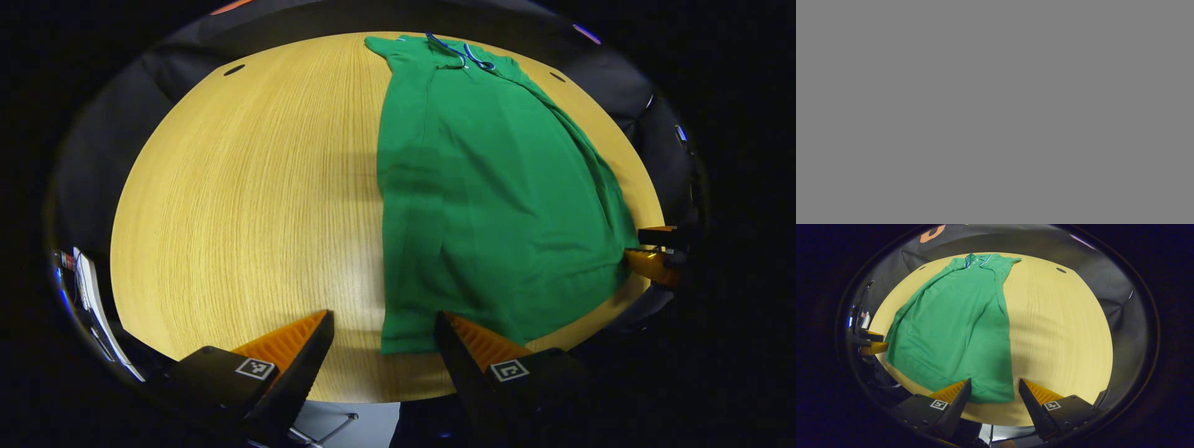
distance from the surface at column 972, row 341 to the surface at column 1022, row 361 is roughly 9.1 centimeters
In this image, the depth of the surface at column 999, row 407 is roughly 12.3 centimeters.
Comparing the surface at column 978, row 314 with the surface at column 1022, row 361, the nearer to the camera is the surface at column 1022, row 361.
